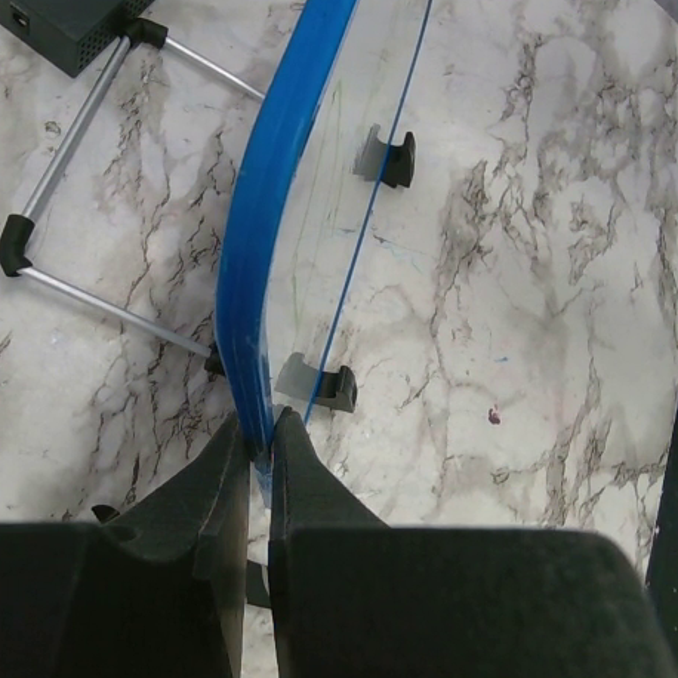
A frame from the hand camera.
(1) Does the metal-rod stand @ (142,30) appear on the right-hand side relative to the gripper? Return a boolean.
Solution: false
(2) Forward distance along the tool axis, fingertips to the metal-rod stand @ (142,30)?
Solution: roughly 230 millimeters
